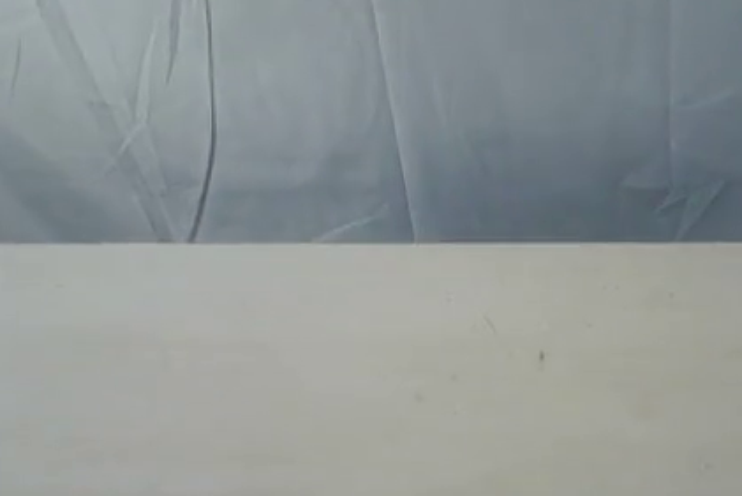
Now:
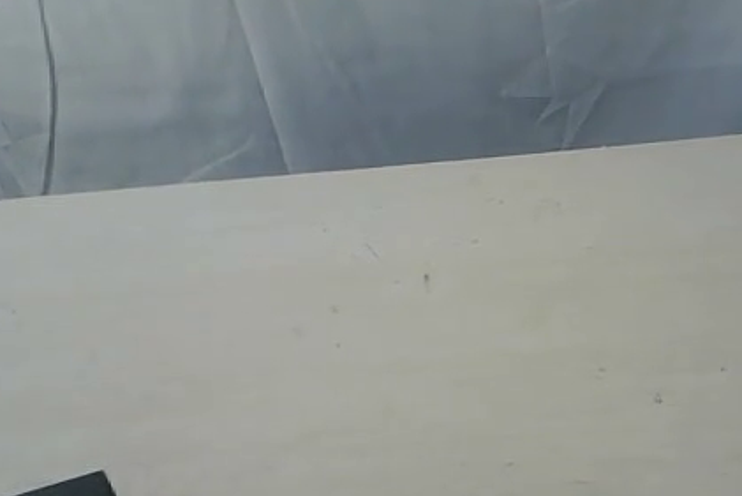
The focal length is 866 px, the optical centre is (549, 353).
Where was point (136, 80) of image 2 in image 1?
[288, 146]
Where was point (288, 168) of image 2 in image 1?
[416, 237]
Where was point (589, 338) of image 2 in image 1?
[697, 432]
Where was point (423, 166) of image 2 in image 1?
[544, 247]
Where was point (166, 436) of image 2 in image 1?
[293, 485]
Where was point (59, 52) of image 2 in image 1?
[223, 116]
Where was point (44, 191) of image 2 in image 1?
[191, 239]
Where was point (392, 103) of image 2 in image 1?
[518, 184]
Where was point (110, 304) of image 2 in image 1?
[249, 353]
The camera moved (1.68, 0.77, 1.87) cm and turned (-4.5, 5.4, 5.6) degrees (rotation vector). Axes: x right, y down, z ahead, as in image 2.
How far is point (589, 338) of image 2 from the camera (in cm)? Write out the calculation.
Same point in image 1: (697, 432)
Lens distortion: small
Without the rotation = (697, 432) rotated by (4.5, -5.4, -5.6) degrees = (617, 353)
Disparity in x = 617 − 589 = 28 px
Pixels from centre = 617 − 549 = 68 px
Depth = (focal length × move right − pixels from centre × move ahead) / disparity = (866 × 1.68 − 68 × 1.87) / 28 = (1454.88 − 127.16) / 28 = 1327.72 / 28 = 47.4 cm
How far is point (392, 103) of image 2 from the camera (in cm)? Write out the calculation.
Same point in image 1: (518, 184)
Lens distortion: small
Without the rotation = (518, 184) rotated by (4.5, -5.4, -5.6) degrees = (414, 118)
Disparity in x = 414 − 392 = 22 px
Pixels from centre = 414 − 549 = -135 px
Depth = (focal length × move right − pixels from centre × move ahead) / disparity = (866 × 1.68 − (-135) × 1.87) / 22 = (1454.88 − (-252.45)) / 22 = 1707.33 / 22 = 77.6 cm
